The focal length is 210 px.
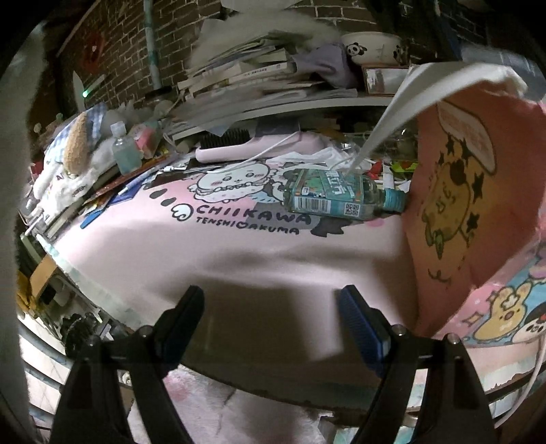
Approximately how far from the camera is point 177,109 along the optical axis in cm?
37.6

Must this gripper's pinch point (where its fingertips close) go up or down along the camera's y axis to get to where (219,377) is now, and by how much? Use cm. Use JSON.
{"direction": "down", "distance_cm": 4.4}

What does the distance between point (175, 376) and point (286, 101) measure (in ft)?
1.41

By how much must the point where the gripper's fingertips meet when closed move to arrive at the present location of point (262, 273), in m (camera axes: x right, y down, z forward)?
(-0.008, -0.007, 0.015)

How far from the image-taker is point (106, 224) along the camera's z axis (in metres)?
0.22

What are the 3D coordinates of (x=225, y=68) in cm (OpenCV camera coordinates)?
(-8.9, -30.5, 29.7)

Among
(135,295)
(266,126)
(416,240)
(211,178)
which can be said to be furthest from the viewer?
(266,126)

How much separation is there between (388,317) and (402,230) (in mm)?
85

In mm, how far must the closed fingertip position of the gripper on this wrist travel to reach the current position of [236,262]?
40

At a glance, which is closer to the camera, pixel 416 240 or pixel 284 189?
pixel 416 240

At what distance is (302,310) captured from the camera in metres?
0.12

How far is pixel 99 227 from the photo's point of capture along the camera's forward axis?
0.22 meters

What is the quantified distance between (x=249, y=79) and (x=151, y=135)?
220 millimetres

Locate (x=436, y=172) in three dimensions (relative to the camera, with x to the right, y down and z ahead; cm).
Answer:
(10.3, -3.7, 9.8)

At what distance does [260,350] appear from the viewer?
10.3 centimetres

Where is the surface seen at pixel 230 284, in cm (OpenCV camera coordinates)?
(-2.9, 3.7, 14.0)

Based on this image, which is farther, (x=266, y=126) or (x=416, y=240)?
(x=266, y=126)

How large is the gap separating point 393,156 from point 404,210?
0.14m

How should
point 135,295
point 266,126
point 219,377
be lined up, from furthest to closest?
point 266,126 → point 135,295 → point 219,377

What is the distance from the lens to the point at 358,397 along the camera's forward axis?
0.245 feet

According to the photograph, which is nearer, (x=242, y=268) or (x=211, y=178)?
(x=242, y=268)

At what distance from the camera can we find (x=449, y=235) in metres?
0.08

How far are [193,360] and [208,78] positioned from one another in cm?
45.5

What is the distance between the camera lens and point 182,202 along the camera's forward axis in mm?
234

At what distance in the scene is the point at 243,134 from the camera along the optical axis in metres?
0.29

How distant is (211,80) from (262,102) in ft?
0.53

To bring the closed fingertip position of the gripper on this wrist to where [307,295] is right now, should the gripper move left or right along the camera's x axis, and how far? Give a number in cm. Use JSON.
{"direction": "right", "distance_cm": 2.1}
